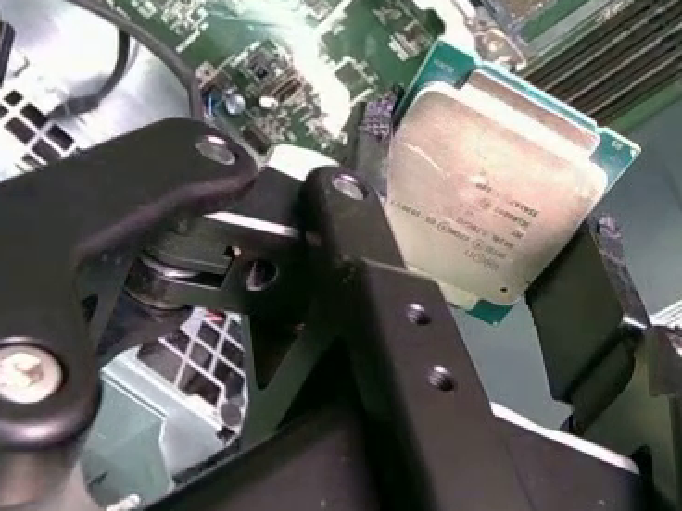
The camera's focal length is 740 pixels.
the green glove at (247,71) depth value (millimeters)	no green glove in this image
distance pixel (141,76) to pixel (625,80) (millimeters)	202
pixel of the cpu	(514,180)
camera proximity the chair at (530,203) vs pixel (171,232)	chair not visible
